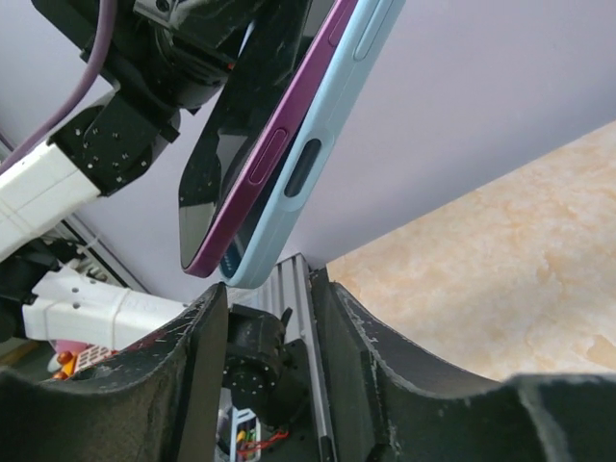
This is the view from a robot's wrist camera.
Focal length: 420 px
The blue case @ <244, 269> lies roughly 2.3 centimeters from the fingertips.
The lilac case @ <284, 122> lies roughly 6.4 centimeters from the fingertips.
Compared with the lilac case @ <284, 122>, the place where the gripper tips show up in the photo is lower.
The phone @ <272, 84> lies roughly 7.0 centimeters from the fingertips.
